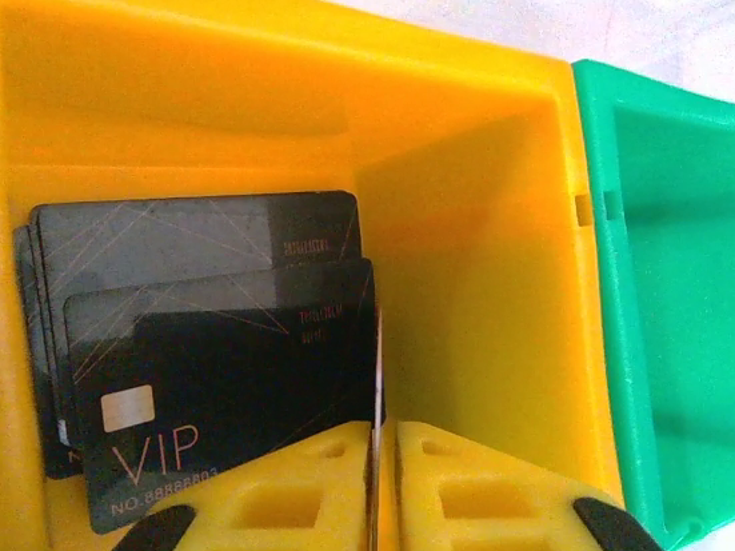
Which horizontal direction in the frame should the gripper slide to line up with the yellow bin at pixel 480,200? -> right
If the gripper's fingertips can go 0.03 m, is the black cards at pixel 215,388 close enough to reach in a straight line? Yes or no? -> no
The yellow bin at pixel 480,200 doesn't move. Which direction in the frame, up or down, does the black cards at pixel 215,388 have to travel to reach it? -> up
